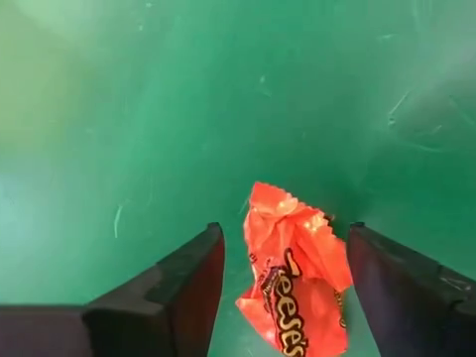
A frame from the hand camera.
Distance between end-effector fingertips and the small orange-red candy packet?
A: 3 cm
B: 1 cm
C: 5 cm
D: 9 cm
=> A
